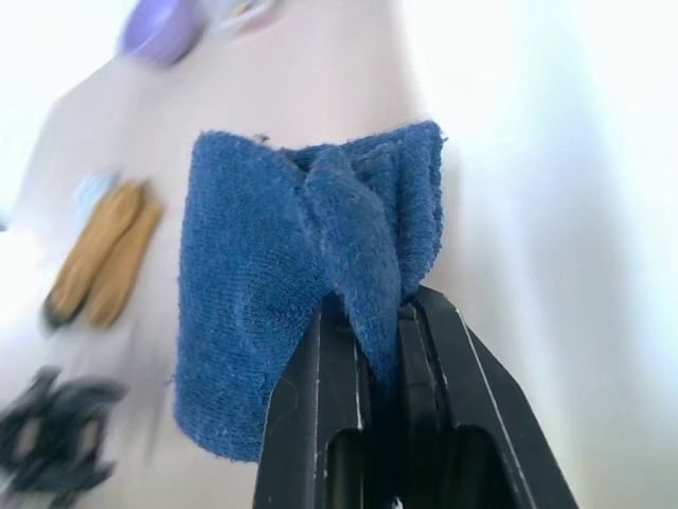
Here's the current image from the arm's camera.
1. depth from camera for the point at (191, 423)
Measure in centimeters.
10.4cm.
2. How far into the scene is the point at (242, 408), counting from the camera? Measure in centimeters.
9.8cm.
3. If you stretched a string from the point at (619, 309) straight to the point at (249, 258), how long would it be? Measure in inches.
7.4in.
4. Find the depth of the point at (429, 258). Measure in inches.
3.5in.
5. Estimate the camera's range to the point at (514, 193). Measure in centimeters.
24.5cm.
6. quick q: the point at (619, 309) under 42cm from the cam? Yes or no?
Yes.
